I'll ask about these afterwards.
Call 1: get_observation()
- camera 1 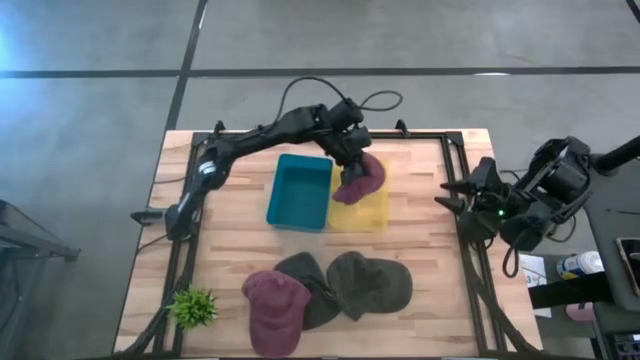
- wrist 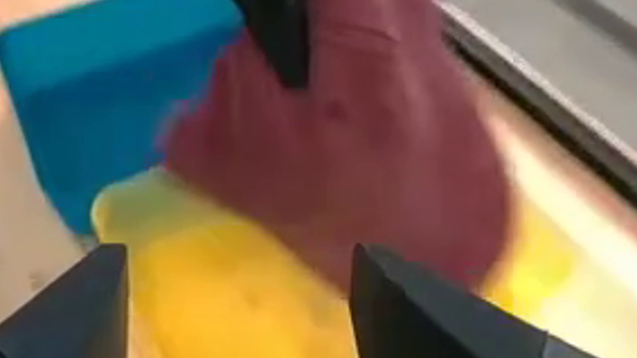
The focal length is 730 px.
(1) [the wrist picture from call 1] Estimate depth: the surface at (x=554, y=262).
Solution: Roughly 0.536 m.
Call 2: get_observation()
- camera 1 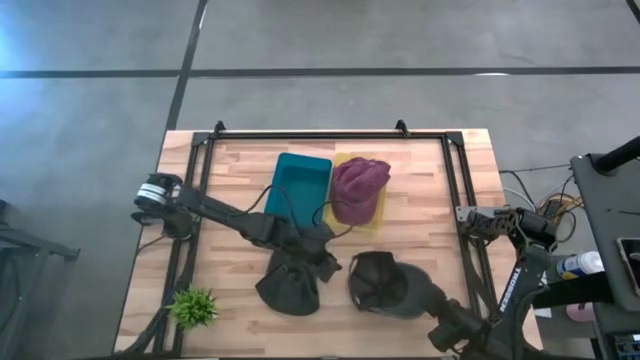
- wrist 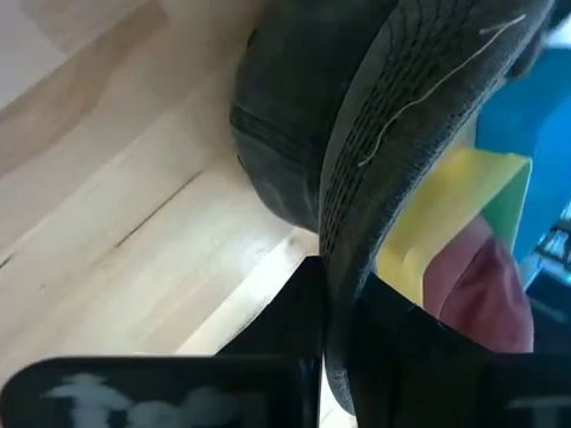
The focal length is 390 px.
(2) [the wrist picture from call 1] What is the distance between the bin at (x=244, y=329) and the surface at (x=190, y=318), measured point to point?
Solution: About 0.038 m.
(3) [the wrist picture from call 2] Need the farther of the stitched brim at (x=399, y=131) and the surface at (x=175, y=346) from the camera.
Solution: Looks like the surface at (x=175, y=346).
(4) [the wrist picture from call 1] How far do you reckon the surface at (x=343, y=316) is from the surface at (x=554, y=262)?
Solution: Just about 0.149 m.
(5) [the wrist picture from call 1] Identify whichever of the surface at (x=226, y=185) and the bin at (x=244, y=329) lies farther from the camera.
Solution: The farther one is the bin at (x=244, y=329).
